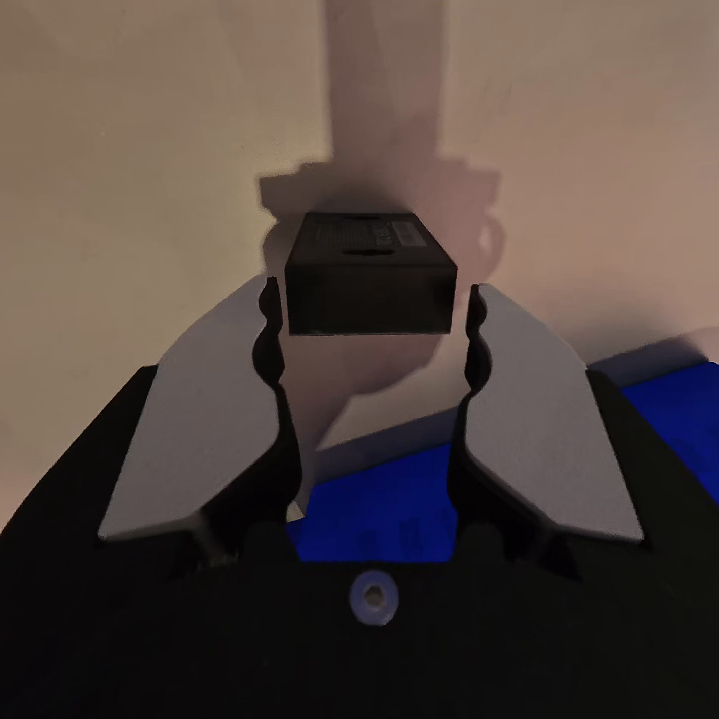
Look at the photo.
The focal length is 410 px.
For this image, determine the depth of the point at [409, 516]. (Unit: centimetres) 22.8cm
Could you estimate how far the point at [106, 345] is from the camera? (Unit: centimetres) 22.0cm
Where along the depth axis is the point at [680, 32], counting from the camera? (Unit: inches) 6.0in
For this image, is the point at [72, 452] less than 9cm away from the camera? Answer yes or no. yes
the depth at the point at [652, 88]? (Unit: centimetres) 16.4cm
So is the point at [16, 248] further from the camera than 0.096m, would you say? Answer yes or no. yes
